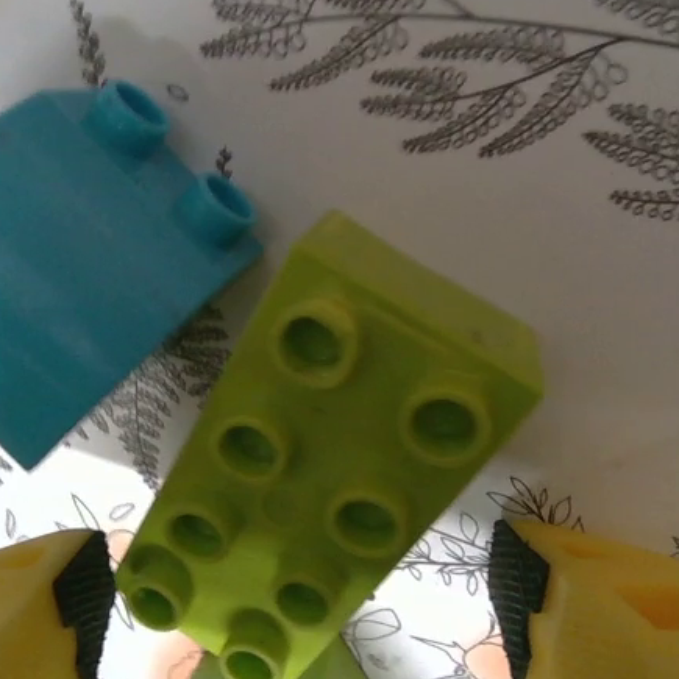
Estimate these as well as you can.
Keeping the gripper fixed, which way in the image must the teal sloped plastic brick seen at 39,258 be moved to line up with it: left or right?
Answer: Right.
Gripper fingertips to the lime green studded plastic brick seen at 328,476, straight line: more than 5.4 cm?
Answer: No.
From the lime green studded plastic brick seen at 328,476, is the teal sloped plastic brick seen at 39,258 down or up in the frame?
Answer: Up.
